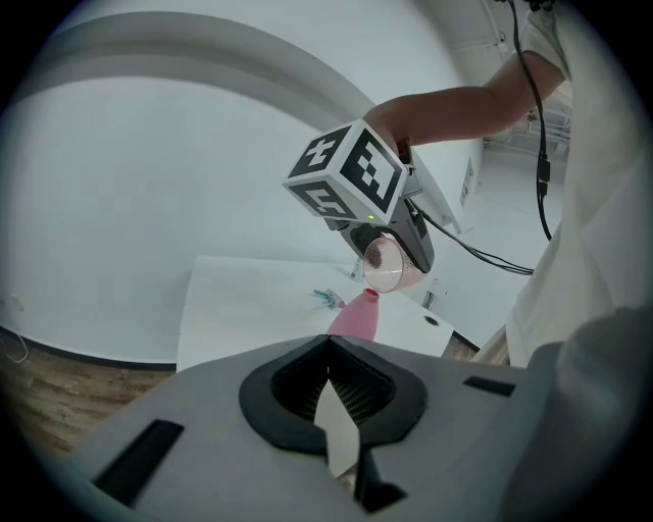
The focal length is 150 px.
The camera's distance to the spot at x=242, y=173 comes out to 18.0 in.
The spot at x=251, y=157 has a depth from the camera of 17.8 in.
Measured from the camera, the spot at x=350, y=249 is 35.4 in away.
